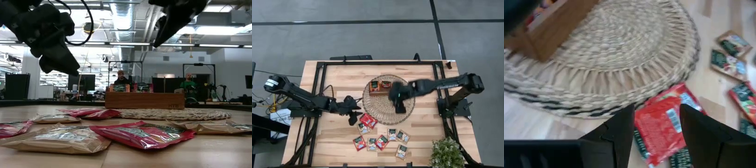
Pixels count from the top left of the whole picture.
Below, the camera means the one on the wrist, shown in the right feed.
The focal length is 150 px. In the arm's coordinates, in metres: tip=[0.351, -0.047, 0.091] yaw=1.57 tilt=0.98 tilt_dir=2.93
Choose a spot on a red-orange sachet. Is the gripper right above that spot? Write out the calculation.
Red-orange sachet: at (658, 123)
Where the gripper would land: (631, 141)
Gap right in the image ≈ 0.031 m
Gap up in the image ≈ 0.020 m
Image right, in the arm's axes = (cos(yaw), sin(yaw)) = (cos(1.57), sin(1.57)) = (0.001, 1.000)
Image up, in the arm's axes = (-sin(yaw), cos(yaw)) = (-1.000, 0.001)
Move = gap right × image right + gap up × image up = 0.031 × (0.001, 1.000) + 0.020 × (-1.000, 0.001) = (-0.020, 0.031) m
Goal = tip + move = (0.351, -0.047) + (-0.020, 0.031) = (0.331, -0.016) m
Distance to move = √((-0.020)² + 0.031²) = 0.037 m
Lined up (within 0.02 m)? 0.037 ≥ 0.02, so no
